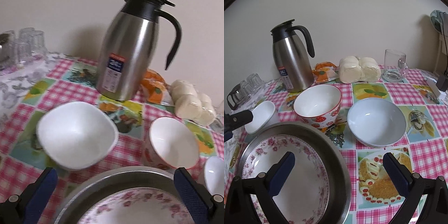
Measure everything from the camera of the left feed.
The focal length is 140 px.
The strawberry-patterned bowl at pixel (171, 143) lies at a distance from the pale blue bowl at pixel (219, 177) of about 6.2 inches.
From where the picture was taken, the pale blue bowl at pixel (219, 177) is about 9.3 inches away.
Seen from the camera, the square white bowl at pixel (75, 136) lies at a depth of 10.3 inches.
The picture puts the steel plate at pixel (115, 177) at a depth of 6.3 inches.
From where the picture was taken, the strawberry-patterned bowl at pixel (171, 143) is about 11.4 inches away.
The spot at pixel (3, 125) is at a depth of 9.2 inches.
Of the pair the spot at pixel (35, 210) and the steel thermos jug at pixel (133, 48), the one farther out is the steel thermos jug at pixel (133, 48).
